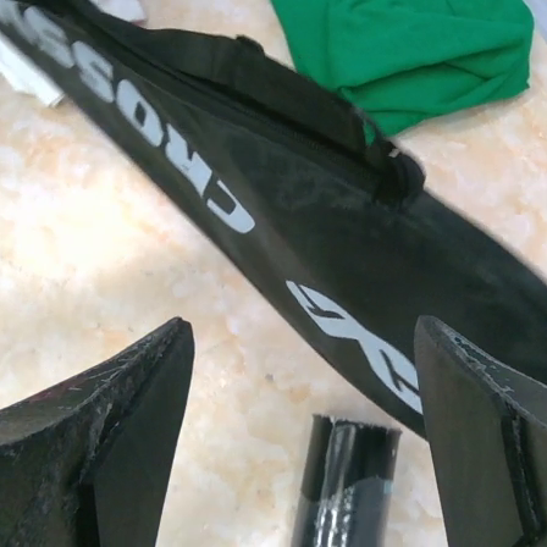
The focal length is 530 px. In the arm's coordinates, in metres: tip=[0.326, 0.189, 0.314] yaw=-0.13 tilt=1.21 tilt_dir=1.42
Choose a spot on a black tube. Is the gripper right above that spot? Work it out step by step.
Black tube: pixel (351, 452)
Going straight down, the gripper lands at: (279, 405)
Error right in the image ≈ 0.049 m
Error up in the image ≈ -0.036 m
Image right, in the arm's axes = (cos(yaw), sin(yaw)) = (cos(-0.13), sin(-0.13)) = (0.992, -0.130)
Image up, in the arm's axes = (-sin(yaw), cos(yaw)) = (0.130, 0.992)
Move = error right · image right + error up · image up = 0.049 · (0.992, -0.130) + (-0.036) · (0.130, 0.992) = (0.044, -0.042) m
New position = tip + move = (0.326, 0.189) + (0.044, -0.042) = (0.370, 0.147) m
Distance to move = √(0.044² + (-0.042)²) = 0.061 m
Lined up (within 0.02 m)? 0.061 ≥ 0.02, so no
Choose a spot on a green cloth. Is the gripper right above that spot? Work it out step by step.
Green cloth: pixel (413, 39)
Going straight down, the gripper lands at: (279, 405)
Error right in the image ≈ 0.114 m
Error up in the image ≈ 0.325 m
Image right, in the arm's axes = (cos(yaw), sin(yaw)) = (cos(-0.13), sin(-0.13)) = (0.992, -0.130)
Image up, in the arm's axes = (-sin(yaw), cos(yaw)) = (0.130, 0.992)
Move = error right · image right + error up · image up = 0.114 · (0.992, -0.130) + 0.325 · (0.130, 0.992) = (0.155, 0.308) m
New position = tip + move = (0.326, 0.189) + (0.155, 0.308) = (0.481, 0.497) m
Distance to move = √(0.155² + 0.308²) = 0.345 m
Lined up (within 0.02 m)? 0.345 ≥ 0.02, so no
